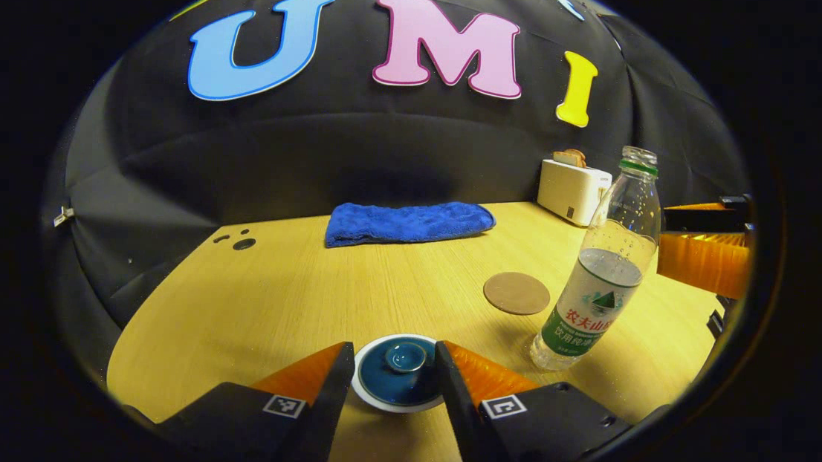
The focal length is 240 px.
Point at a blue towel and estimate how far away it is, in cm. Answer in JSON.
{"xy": [408, 222], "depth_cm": 48.1}
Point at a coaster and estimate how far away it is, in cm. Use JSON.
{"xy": [516, 293], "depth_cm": 27.5}
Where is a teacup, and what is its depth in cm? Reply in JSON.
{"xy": [397, 373], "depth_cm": 13.3}
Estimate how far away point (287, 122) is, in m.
0.387
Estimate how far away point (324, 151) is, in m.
0.448
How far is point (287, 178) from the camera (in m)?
0.475
